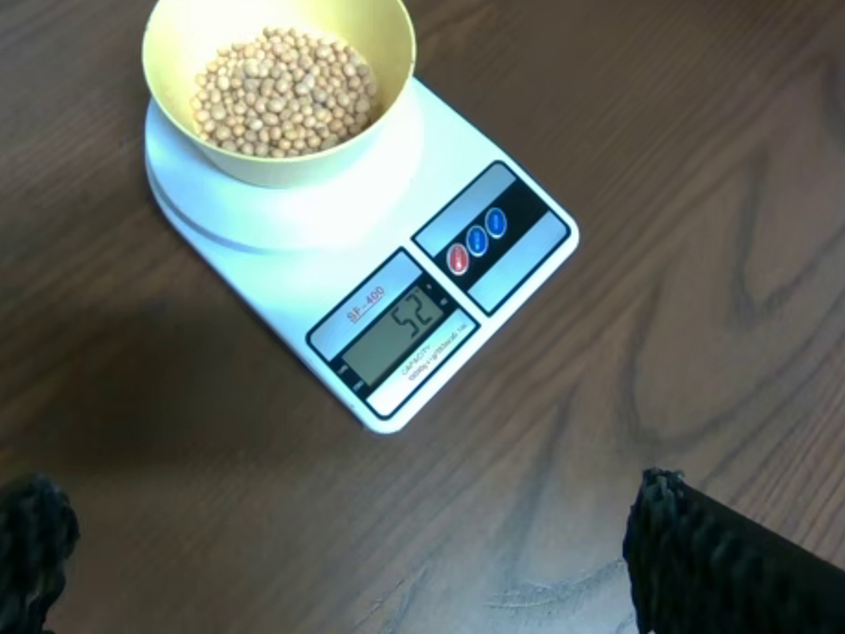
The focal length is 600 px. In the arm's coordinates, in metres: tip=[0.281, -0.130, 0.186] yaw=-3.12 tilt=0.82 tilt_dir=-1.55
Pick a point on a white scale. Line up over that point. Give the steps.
White scale: at (384, 260)
Where the gripper would land: (349, 526)
Offset right in the picture: about 0.015 m
Offset up in the picture: about 0.123 m
Picture right, in the arm's axes = (cos(yaw), sin(yaw)) = (cos(-3.12), sin(-3.12)) = (-1.000, -0.022)
Picture up, in the arm's axes = (-sin(yaw), cos(yaw)) = (0.022, -1.000)
Move = offset right * picture right + offset up * picture up = 0.015 * (-1.000, -0.022) + 0.123 * (0.022, -1.000) = (-0.012, -0.123) m
Goal = tip + move = (0.281, -0.130) + (-0.012, -0.123) = (0.269, -0.253) m
Distance to move = sqrt((-0.012)^2 + (-0.123)^2) = 0.124 m
Already lined up (within 0.02 m)? 0.124 >= 0.02, so no
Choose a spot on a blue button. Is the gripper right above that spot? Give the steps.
Blue button: at (495, 219)
Where the gripper would land: (349, 526)
Offset right in the picture: about 0.071 m
Offset up in the picture: about 0.147 m
Picture right, in the arm's axes = (cos(yaw), sin(yaw)) = (cos(-3.12), sin(-3.12)) = (-1.000, -0.022)
Picture up, in the arm's axes = (-sin(yaw), cos(yaw)) = (0.022, -1.000)
Move = offset right * picture right + offset up * picture up = 0.071 * (-1.000, -0.022) + 0.147 * (0.022, -1.000) = (-0.068, -0.149) m
Goal = tip + move = (0.281, -0.130) + (-0.068, -0.149) = (0.213, -0.279) m
Distance to move = sqrt((-0.068)^2 + (-0.149)^2) = 0.164 m
Lined up (within 0.02 m)? 0.164 >= 0.02, so no
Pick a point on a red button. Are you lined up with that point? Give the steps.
Red button: at (458, 256)
Where the gripper would land: (349, 526)
Offset right in the picture: about 0.052 m
Offset up in the picture: about 0.127 m
Picture right, in the arm's axes = (cos(yaw), sin(yaw)) = (cos(-3.12), sin(-3.12)) = (-1.000, -0.022)
Picture up, in the arm's axes = (-sin(yaw), cos(yaw)) = (0.022, -1.000)
Move = offset right * picture right + offset up * picture up = 0.052 * (-1.000, -0.022) + 0.127 * (0.022, -1.000) = (-0.049, -0.128) m
Goal = tip + move = (0.281, -0.130) + (-0.049, -0.128) = (0.232, -0.258) m
Distance to move = sqrt((-0.049)^2 + (-0.128)^2) = 0.137 m
Lined up (within 0.02 m)? 0.137 >= 0.02, so no
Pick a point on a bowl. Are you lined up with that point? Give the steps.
Bowl: at (217, 8)
Where the gripper would land: (349, 526)
Offset right in the picture: about -0.069 m
Offset up in the picture: about 0.235 m
Picture right, in the arm's axes = (cos(yaw), sin(yaw)) = (cos(-3.12), sin(-3.12)) = (-1.000, -0.022)
Picture up, in the arm's axes = (-sin(yaw), cos(yaw)) = (0.022, -1.000)
Move = offset right * picture right + offset up * picture up = -0.069 * (-1.000, -0.022) + 0.235 * (0.022, -1.000) = (0.074, -0.233) m
Goal = tip + move = (0.281, -0.130) + (0.074, -0.233) = (0.355, -0.363) m
Distance to move = sqrt(0.074^2 + (-0.233)^2) = 0.244 m
Lined up (within 0.02 m)? 0.244 >= 0.02, so no
